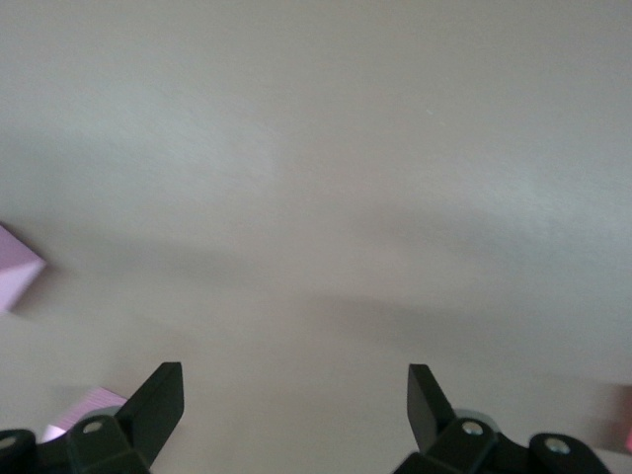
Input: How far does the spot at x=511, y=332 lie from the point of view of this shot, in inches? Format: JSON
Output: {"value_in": 13.2}
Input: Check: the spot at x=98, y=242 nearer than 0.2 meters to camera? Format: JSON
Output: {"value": false}
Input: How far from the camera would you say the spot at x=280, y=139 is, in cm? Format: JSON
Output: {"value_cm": 31.6}
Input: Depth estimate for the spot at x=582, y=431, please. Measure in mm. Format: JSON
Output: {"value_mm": 347}
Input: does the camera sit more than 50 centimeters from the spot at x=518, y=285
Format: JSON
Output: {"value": false}
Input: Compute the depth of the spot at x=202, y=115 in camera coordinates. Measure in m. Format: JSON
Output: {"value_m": 0.315}
